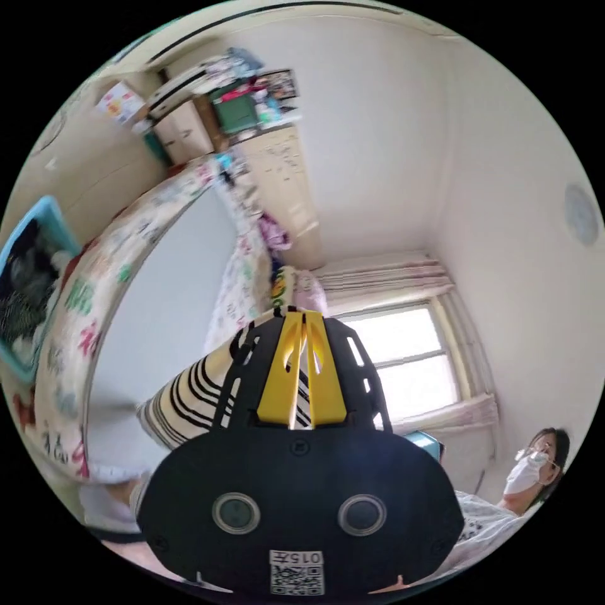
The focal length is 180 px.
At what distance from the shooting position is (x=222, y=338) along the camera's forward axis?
94.4 cm

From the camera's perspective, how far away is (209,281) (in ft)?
2.97

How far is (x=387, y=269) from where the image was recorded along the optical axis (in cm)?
248.0

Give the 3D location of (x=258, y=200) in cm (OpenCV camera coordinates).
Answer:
(-47.2, -109.4, 153.4)

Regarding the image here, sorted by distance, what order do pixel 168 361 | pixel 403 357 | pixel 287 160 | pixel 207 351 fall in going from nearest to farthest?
pixel 168 361, pixel 207 351, pixel 287 160, pixel 403 357

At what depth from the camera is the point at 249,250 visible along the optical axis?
1.49 metres

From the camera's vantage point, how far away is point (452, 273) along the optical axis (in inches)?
81.86

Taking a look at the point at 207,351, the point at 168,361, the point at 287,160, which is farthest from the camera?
the point at 287,160

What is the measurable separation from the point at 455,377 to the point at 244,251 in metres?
2.92

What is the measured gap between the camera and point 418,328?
2280 mm

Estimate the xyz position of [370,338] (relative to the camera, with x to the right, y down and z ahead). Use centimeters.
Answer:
(92.2, 40.8, 236.1)

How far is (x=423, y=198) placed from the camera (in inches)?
73.57

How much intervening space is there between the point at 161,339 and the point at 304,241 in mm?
2189

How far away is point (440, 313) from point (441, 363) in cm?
72.0

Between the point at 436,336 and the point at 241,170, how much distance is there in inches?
121.33

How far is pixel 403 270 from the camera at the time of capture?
2.43m

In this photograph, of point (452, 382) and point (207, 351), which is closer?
point (207, 351)

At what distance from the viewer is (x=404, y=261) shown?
102.62 inches

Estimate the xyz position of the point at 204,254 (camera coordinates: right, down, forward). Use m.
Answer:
(-0.571, -0.309, 0.879)

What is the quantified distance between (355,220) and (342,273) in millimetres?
799

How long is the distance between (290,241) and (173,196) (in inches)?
63.10

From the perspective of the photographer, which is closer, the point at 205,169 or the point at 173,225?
the point at 173,225

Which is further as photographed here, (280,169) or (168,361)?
(280,169)
